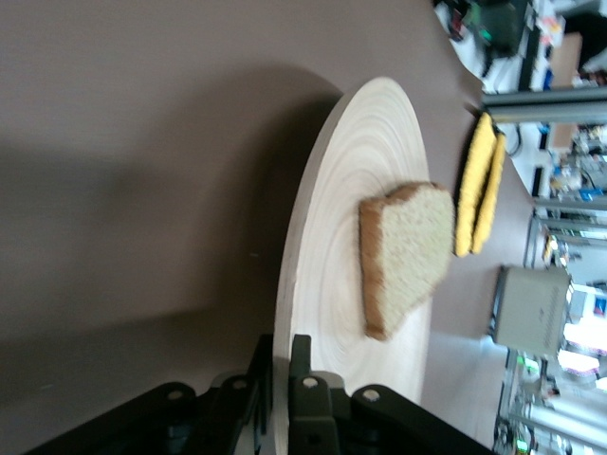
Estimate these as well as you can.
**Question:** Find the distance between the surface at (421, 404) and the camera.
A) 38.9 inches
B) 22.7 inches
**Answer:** B) 22.7 inches

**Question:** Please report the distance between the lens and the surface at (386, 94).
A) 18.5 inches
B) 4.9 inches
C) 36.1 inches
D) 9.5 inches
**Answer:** D) 9.5 inches

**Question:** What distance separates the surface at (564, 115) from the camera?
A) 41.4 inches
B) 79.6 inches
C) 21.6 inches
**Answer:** C) 21.6 inches

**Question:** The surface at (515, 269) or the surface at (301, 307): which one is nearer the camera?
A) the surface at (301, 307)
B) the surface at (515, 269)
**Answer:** A) the surface at (301, 307)

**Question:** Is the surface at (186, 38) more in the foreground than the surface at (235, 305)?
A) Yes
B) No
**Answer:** A) Yes

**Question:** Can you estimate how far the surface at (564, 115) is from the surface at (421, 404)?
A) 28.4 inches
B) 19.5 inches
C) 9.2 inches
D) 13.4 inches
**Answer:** B) 19.5 inches

